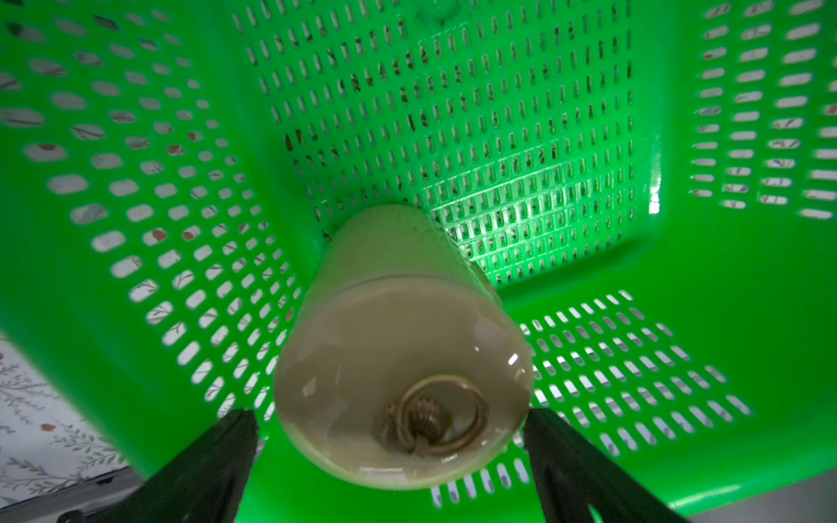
Given the gripper's current pointing direction, how far ahead of the fingertips is the bright green basket near 608,140? Round it. -> about 10 centimeters
does the gripper need to shift left to line up with the bright green basket near 608,140
(Y/N) -> N
